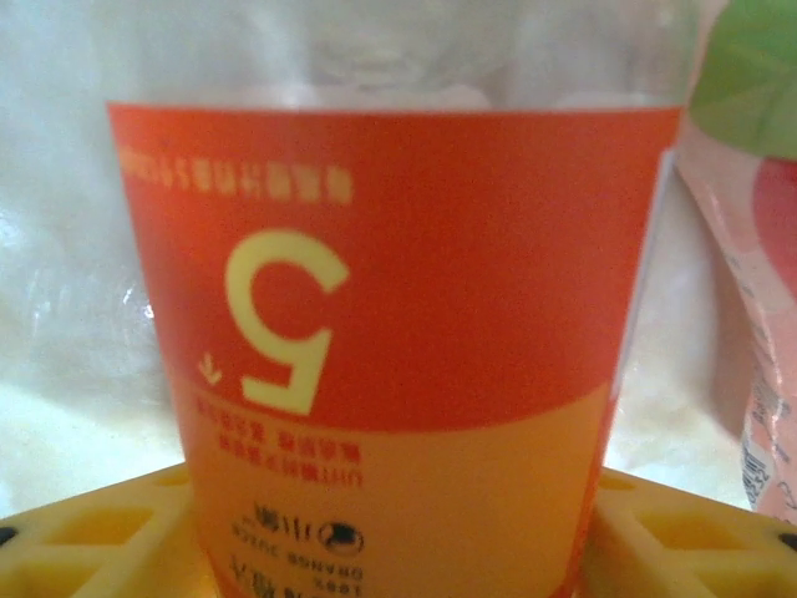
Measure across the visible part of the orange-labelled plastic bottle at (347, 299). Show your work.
Physical size: about 5.2 cm
Edges: (151, 299), (633, 299)
Size in pixels = 633 - 151 = 482 px
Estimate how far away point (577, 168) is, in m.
0.041
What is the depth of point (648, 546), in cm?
6.1
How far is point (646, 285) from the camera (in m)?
0.107
